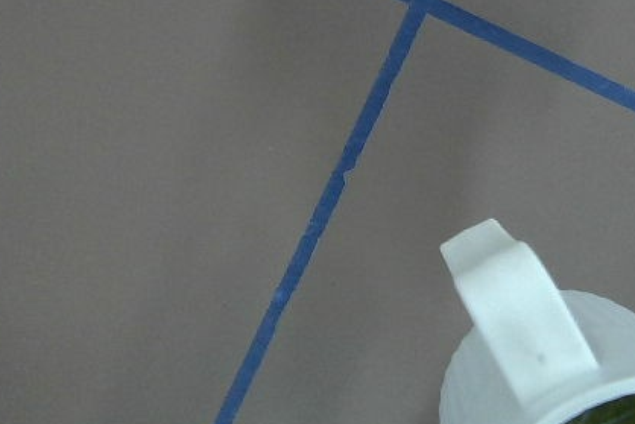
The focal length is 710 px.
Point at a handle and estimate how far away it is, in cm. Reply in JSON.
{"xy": [508, 291], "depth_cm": 15.7}
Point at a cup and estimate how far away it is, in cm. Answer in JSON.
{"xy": [547, 353], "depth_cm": 14.9}
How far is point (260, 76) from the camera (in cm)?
37.5
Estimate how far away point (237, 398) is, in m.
0.42
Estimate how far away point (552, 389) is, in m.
0.14
